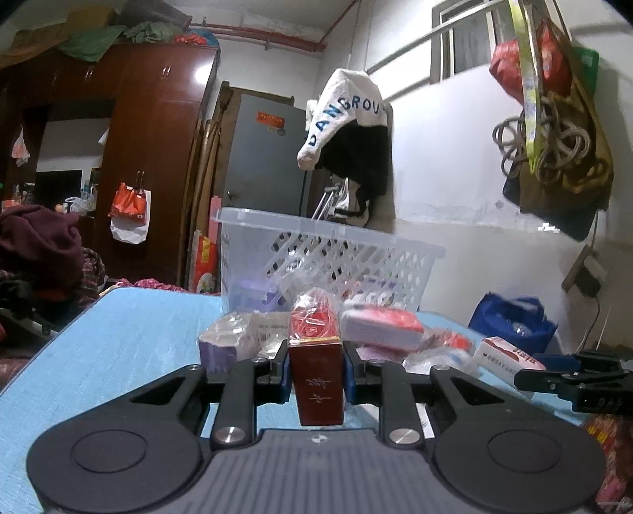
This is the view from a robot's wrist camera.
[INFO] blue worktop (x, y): x=118, y=340
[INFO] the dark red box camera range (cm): 11.9
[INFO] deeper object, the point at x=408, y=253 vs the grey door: grey door
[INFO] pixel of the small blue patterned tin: not found
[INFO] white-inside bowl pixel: no white-inside bowl in this image
